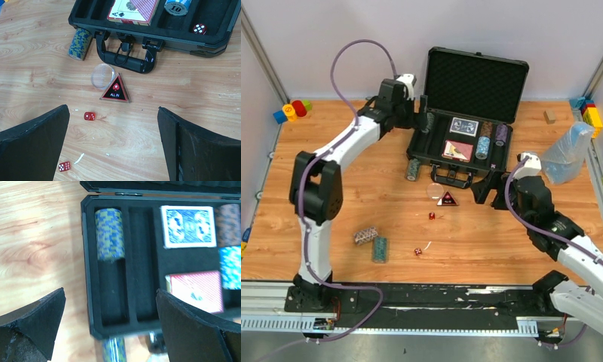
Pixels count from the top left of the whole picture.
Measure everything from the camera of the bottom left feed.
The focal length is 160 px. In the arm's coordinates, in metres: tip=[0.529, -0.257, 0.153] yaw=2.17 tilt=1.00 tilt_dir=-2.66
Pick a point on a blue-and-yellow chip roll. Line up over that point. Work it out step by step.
Blue-and-yellow chip roll: pixel (109, 233)
Where the gripper would land: (99, 291)
Gap right in the picture ≈ 0.009 m
Gap up in the picture ≈ 0.077 m
Picture right, in the arm's axes = (cos(yaw), sin(yaw)) = (cos(2.17), sin(2.17)) = (-0.564, 0.826)
Picture up, in the arm's axes = (-sin(yaw), cos(yaw)) = (-0.826, -0.564)
Move = gap right × picture right + gap up × picture up = 0.009 × (-0.564, 0.826) + 0.077 × (-0.826, -0.564) = (-0.069, -0.036) m
Goal = tip + move = (0.529, -0.257) + (-0.069, -0.036) = (0.460, -0.293) m
Length of the move = √((-0.069)² + (-0.036)²) = 0.078 m
Lined up before the move (within 0.02 m)? 0.078 ≥ 0.02, so no
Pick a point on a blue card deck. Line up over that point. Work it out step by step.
Blue card deck: pixel (188, 226)
Where the gripper would land: (99, 291)
Gap right in the picture ≈ 0.137 m
Gap up in the picture ≈ 0.104 m
Picture right, in the arm's axes = (cos(yaw), sin(yaw)) = (cos(2.17), sin(2.17)) = (-0.564, 0.826)
Picture up, in the arm's axes = (-sin(yaw), cos(yaw)) = (-0.826, -0.564)
Move = gap right × picture right + gap up × picture up = 0.137 × (-0.564, 0.826) + 0.104 × (-0.826, -0.564) = (-0.163, 0.055) m
Goal = tip + move = (0.529, -0.257) + (-0.163, 0.055) = (0.366, -0.202) m
Length of the move = √((-0.163)² + 0.055²) = 0.172 m
Lined up before the move (within 0.02 m)? 0.172 ≥ 0.02, so no
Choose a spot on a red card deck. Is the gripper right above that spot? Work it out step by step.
Red card deck: pixel (196, 290)
Where the gripper would land: (99, 291)
Gap right in the picture ≈ 0.149 m
Gap up in the picture ≈ 0.004 m
Picture right, in the arm's axes = (cos(yaw), sin(yaw)) = (cos(2.17), sin(2.17)) = (-0.564, 0.826)
Picture up, in the arm's axes = (-sin(yaw), cos(yaw)) = (-0.826, -0.564)
Move = gap right × picture right + gap up × picture up = 0.149 × (-0.564, 0.826) + 0.004 × (-0.826, -0.564) = (-0.087, 0.121) m
Goal = tip + move = (0.529, -0.257) + (-0.087, 0.121) = (0.442, -0.136) m
Length of the move = √((-0.087)² + 0.121²) = 0.149 m
Lined up (within 0.02 m)? 0.149 ≥ 0.02, so no
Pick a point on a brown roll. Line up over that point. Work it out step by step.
Brown roll: pixel (229, 224)
Where the gripper would land: (99, 291)
Gap right in the picture ≈ 0.206 m
Gap up in the picture ≈ 0.111 m
Picture right, in the arm's axes = (cos(yaw), sin(yaw)) = (cos(2.17), sin(2.17)) = (-0.564, 0.826)
Picture up, in the arm's axes = (-sin(yaw), cos(yaw)) = (-0.826, -0.564)
Move = gap right × picture right + gap up × picture up = 0.206 × (-0.564, 0.826) + 0.111 × (-0.826, -0.564) = (-0.208, 0.108) m
Goal = tip + move = (0.529, -0.257) + (-0.208, 0.108) = (0.321, -0.149) m
Length of the move = √((-0.208)² + 0.108²) = 0.234 m
Lined up before the move (within 0.02 m)? 0.234 ≥ 0.02, so no
